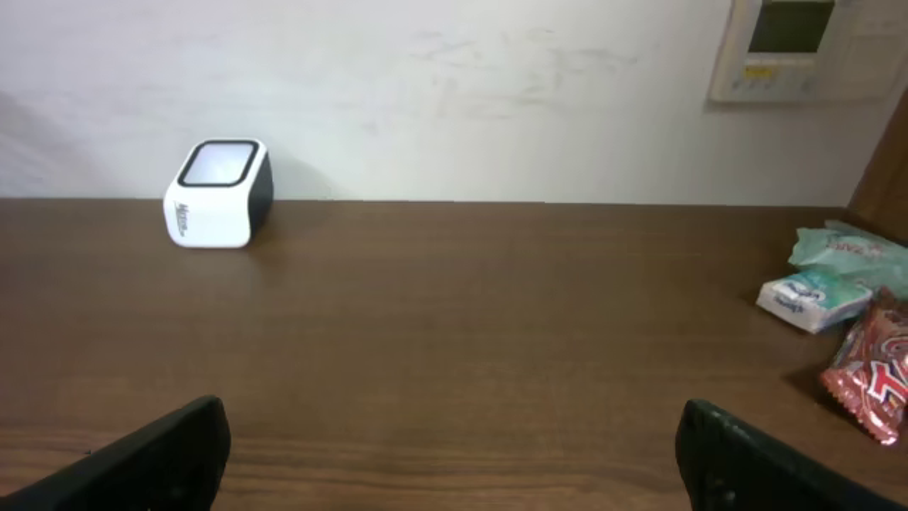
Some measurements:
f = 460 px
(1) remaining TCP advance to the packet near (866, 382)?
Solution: 7 in
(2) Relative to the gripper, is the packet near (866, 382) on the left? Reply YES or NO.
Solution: NO
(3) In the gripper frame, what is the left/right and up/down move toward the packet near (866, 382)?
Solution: right by 11 in / down by 5 in
